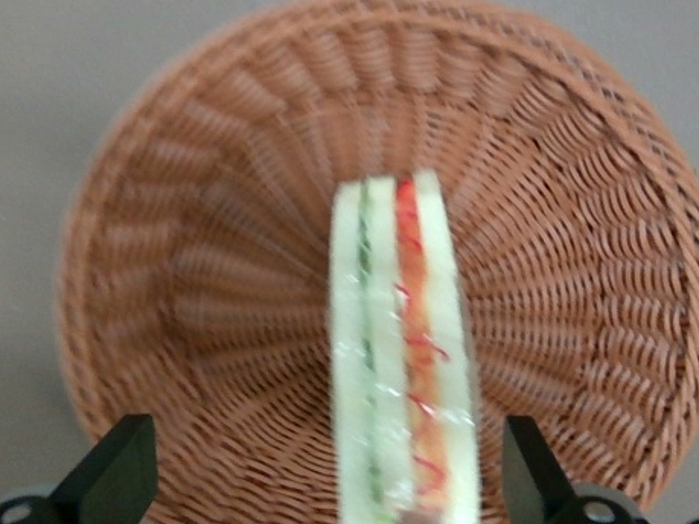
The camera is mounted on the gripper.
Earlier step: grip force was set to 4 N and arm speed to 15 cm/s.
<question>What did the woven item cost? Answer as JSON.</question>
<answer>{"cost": null, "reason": "can't tell from the photo"}</answer>
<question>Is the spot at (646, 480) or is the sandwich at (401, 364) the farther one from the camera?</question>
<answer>spot at (646, 480)</answer>
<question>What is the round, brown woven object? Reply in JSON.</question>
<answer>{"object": "wicker basket"}</answer>
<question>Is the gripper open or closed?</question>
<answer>It's open.</answer>
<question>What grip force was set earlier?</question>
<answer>4 N</answer>
